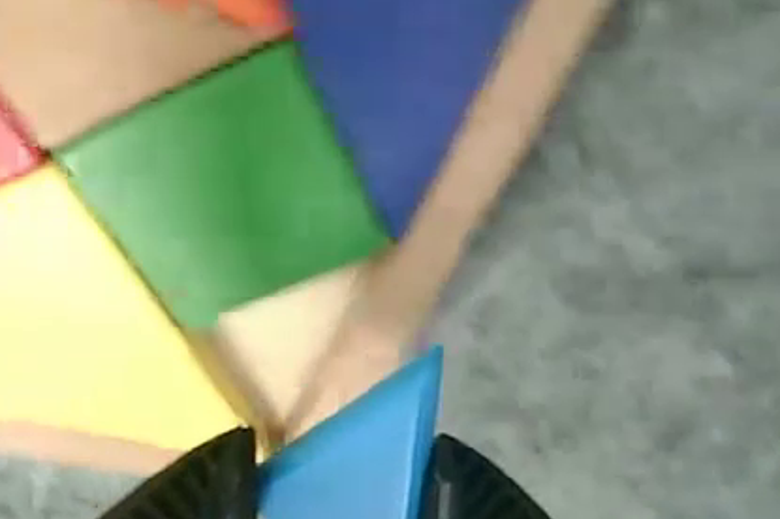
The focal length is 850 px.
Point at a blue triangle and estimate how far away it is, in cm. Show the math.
Location: (369, 497)
Opposite edges: (259, 475), (426, 502)
Span in pixels = sqrt((426 - 259)**2 + (502 - 475)**2) = 169 px
Physical span ~ 2.4 cm
Depth = focal length * physical span / span in pixels = 850 * 2.4 / 169 = 12.1 cm
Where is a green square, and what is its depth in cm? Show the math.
Location: (228, 177)
Opposite edges: (121, 248), (336, 140)
Span in pixels = sqrt((336 - 121)**2 + (248 - 140)**2) = 241 px
Physical span ~ 3.8 cm
Depth = focal length * physical span / span in pixels = 850 * 3.8 / 241 = 13.4 cm
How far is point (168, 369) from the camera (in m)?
0.15
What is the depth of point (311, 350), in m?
0.15
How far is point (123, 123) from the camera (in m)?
0.12
